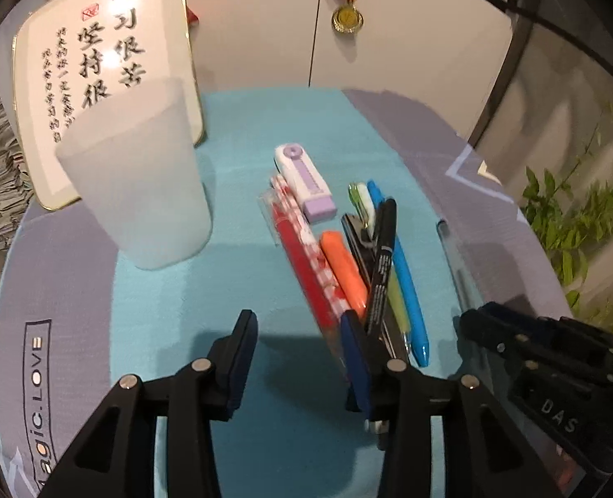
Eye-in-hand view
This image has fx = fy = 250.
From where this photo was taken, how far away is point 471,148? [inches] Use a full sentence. Along the camera's viewing axis, point 471,148 is 11.0 inches out.
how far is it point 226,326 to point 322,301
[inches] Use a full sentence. The straight-line distance between point 226,326 and point 322,301 is 2.1 inches.
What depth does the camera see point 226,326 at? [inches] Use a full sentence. The picture puts point 226,326 at a depth of 5.0 inches.
